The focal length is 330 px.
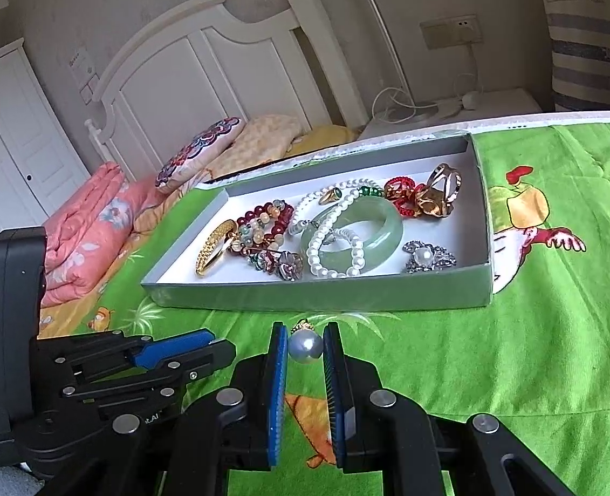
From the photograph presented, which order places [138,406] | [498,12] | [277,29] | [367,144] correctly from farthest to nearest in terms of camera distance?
[277,29] → [498,12] → [367,144] → [138,406]

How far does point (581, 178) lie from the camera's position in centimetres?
19.4

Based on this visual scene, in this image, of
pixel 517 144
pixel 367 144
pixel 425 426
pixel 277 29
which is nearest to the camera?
pixel 425 426

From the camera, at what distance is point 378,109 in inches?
38.40

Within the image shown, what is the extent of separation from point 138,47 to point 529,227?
153.0cm

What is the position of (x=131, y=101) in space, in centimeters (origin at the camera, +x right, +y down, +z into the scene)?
(-84.4, -71.7, 135.4)

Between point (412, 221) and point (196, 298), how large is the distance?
0.594 feet

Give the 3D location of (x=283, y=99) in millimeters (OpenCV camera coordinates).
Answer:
(-73, -522, 1088)

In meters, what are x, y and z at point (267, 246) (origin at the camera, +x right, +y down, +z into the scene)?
(-0.032, -0.001, 0.289)

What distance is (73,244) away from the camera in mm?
925

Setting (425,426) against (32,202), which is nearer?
(425,426)

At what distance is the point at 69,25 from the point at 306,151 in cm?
166.3

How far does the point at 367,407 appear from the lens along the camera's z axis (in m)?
0.073

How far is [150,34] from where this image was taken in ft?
3.453

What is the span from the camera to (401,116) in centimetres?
87.5

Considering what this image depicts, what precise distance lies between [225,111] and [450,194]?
3.893 feet

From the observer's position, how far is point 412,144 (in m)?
0.286

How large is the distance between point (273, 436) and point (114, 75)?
174.8 cm

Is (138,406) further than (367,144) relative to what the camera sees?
No

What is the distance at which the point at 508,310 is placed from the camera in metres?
0.151

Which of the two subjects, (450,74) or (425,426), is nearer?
(425,426)

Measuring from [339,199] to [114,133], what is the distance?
175.5 centimetres

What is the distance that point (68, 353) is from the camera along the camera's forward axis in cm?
16.0
